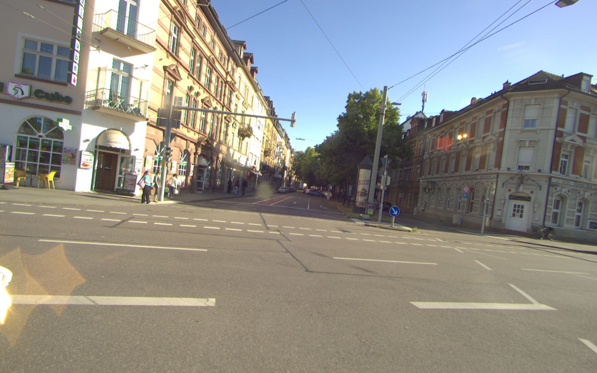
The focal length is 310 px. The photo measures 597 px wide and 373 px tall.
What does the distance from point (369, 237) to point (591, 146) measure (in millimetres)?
24305

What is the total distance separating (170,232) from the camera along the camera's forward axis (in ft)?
26.0

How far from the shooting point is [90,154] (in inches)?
620

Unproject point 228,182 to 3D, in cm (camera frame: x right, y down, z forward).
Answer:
(-875, -148, 3769)

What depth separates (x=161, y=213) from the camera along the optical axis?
11684 mm

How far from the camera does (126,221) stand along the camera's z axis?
882 centimetres

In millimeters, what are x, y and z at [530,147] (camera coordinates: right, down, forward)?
(18488, -3620, 24541)

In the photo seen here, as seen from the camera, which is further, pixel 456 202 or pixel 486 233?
pixel 456 202

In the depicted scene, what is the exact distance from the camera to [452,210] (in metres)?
33.4

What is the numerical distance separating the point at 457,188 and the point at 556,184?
9515mm

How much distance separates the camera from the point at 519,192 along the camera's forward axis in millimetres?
24854

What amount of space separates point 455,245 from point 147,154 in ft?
56.9

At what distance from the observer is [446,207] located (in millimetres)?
35486

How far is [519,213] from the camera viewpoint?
81.5 feet

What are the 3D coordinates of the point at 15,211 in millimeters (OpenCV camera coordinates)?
(-7571, 429, 8170)

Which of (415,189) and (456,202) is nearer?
(456,202)

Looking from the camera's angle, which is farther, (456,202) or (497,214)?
(456,202)

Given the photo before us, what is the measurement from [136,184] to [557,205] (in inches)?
1224

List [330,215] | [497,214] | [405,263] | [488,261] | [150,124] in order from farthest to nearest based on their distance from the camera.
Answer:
1. [497,214]
2. [330,215]
3. [150,124]
4. [488,261]
5. [405,263]

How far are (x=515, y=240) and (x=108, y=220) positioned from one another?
23421 mm

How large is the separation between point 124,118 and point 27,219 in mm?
11041

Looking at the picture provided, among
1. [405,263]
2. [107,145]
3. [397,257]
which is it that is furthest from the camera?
[107,145]

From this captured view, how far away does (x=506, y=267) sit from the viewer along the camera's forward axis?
902 cm
